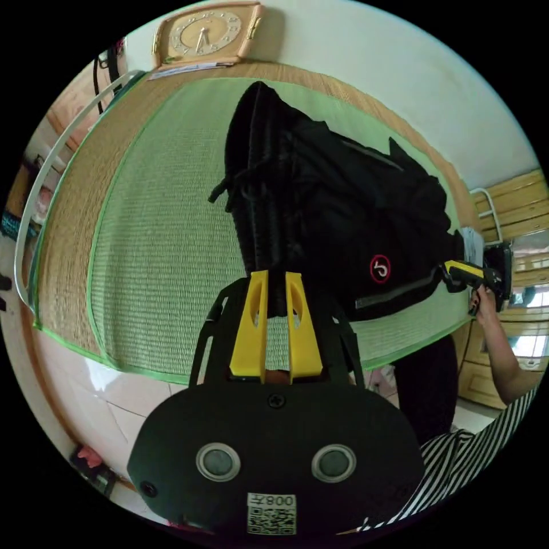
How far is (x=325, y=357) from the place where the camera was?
65 millimetres

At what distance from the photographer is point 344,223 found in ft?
0.65

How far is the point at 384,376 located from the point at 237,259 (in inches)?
45.39

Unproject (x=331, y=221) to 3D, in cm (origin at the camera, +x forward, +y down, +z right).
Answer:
(19.5, -7.5, 7.2)

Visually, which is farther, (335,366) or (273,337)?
(273,337)

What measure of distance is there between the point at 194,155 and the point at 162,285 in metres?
0.19

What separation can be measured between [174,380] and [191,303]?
103mm

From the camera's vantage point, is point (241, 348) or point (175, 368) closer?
point (241, 348)

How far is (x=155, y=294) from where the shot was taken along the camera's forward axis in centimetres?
15.7

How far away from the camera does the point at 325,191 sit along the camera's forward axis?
19.5cm

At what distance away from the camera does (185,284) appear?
167 millimetres

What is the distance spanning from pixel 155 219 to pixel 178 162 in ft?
0.31

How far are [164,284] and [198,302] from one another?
4.7cm

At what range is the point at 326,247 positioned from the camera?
0.19 meters

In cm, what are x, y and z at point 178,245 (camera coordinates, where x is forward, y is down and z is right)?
(16.7, -4.0, -11.6)

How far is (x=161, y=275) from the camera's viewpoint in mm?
160

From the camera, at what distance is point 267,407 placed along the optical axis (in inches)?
1.74

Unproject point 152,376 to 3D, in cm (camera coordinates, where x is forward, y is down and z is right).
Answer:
(14.6, 12.4, -15.8)

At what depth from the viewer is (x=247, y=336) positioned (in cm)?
7.4

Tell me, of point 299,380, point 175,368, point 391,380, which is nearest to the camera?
point 299,380

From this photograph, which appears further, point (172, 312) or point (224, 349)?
point (172, 312)

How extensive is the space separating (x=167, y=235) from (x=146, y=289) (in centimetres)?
7.0

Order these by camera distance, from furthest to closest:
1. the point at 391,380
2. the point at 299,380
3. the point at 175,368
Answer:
the point at 391,380 → the point at 175,368 → the point at 299,380
